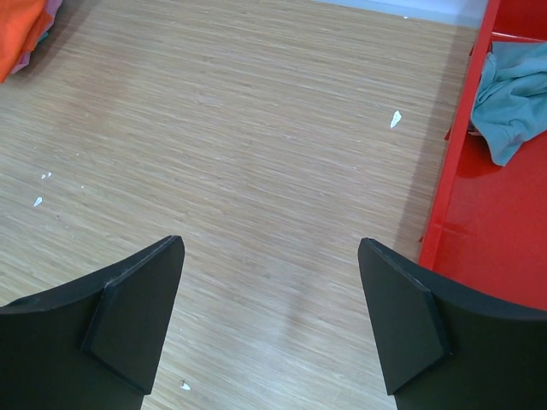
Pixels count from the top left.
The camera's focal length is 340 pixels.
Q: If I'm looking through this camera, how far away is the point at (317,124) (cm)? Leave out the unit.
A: 47.7
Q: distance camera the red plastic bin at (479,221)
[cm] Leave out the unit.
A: 39.9
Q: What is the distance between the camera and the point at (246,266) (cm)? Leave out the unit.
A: 42.0
